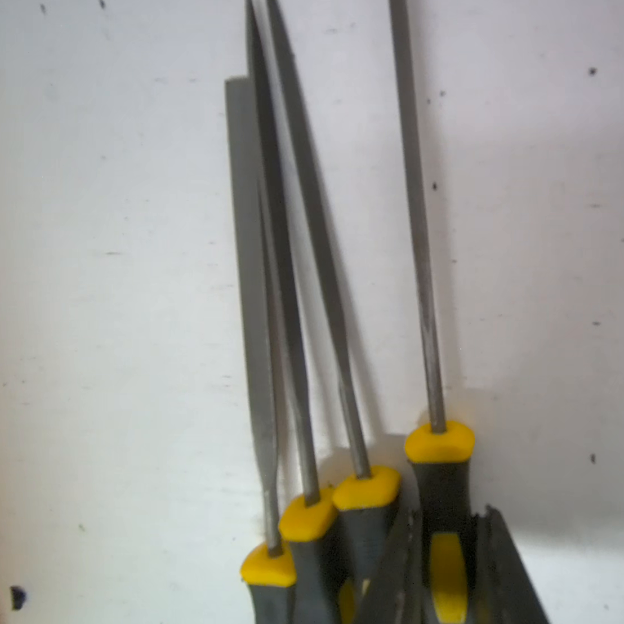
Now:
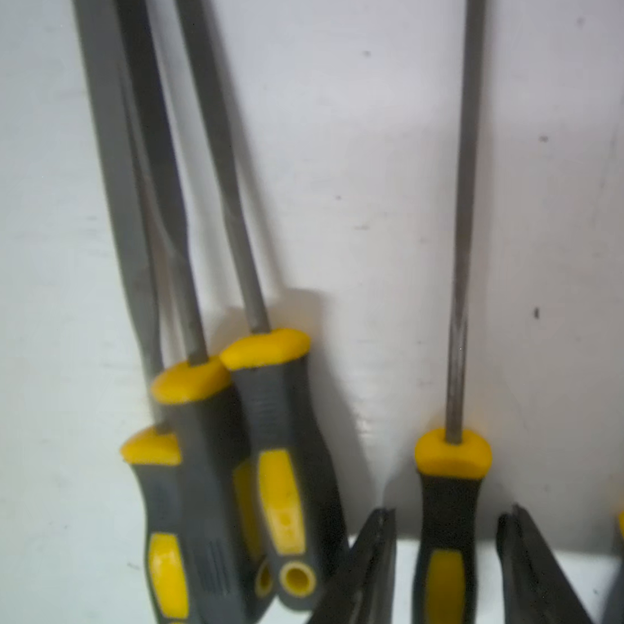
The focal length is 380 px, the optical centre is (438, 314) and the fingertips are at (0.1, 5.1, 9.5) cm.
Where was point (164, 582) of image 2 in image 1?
out of view
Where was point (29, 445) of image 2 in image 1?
[149, 556]
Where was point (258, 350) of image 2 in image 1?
[364, 493]
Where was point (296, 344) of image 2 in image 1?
[393, 486]
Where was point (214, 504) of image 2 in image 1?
out of view
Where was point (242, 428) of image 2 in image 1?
[346, 555]
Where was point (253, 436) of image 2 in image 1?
[358, 566]
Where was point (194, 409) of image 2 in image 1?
[312, 544]
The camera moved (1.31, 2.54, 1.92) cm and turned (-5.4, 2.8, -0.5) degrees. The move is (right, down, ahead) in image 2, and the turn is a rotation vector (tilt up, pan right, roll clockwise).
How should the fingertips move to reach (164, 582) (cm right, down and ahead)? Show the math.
Match in image 1: out of view, so can't triangulate
Depth by eye ≈ 9.2 cm
Right of the camera ≈ -6.7 cm
Down from the camera ≈ 6.1 cm
Offset = (right, down, depth) - fingertips = (-6.7, 6.1, 9.2) - (0.1, 5.1, 9.5) = (-6.8, 1.0, -0.3) cm
Would closing now pinch that exact spot? no
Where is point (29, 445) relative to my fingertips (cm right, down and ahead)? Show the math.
Match in image 1: (149, 556)
Lens distortion: small
Without the rotation = (149, 556) rotated by (5.4, -2.8, 0.5) degrees = (133, 514)
Disparity in x = 133 - 29 = 104 px
Pixels from centre = 133 - 438 = -305 px
Depth = (focal length × move right - pixels from centre × move ahead) / disparity = (380 × 1.31 - (-305) × 1.92) / 104 = (497.8 - (-585.6)) / 104 = 1083.4 / 104 = 10.4 cm
Right of the camera ≈ -11.3 cm
Down from the camera ≈ 3.4 cm
Offset = (right, down, depth) - fingertips = (-11.3, 3.4, 10.4) - (0.1, 5.1, 9.5) = (-11.4, -1.7, 0.9) cm
Would closing now pinch that exact spot? no
